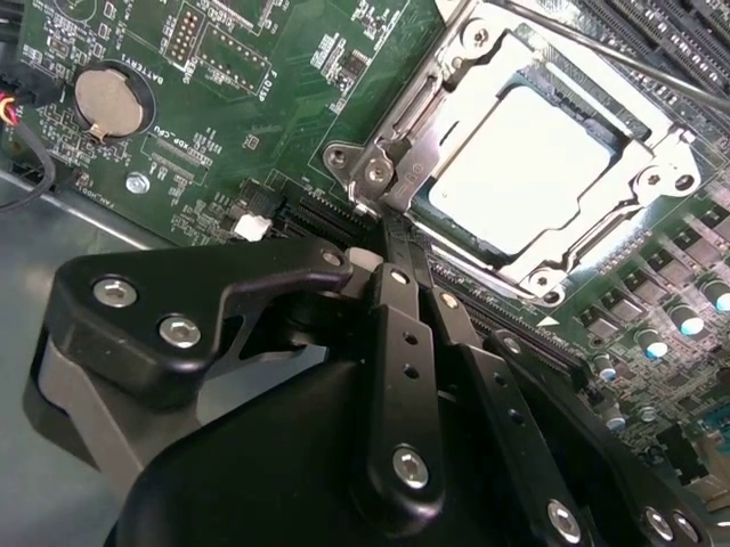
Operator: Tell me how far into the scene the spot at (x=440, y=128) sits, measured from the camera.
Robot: Depth: 130 mm.
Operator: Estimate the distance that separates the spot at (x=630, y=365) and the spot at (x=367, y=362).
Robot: About 150 mm, straight-line.
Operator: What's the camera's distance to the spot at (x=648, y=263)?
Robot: It's 157 mm away.
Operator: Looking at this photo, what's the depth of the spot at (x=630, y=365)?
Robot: Close to 186 mm.
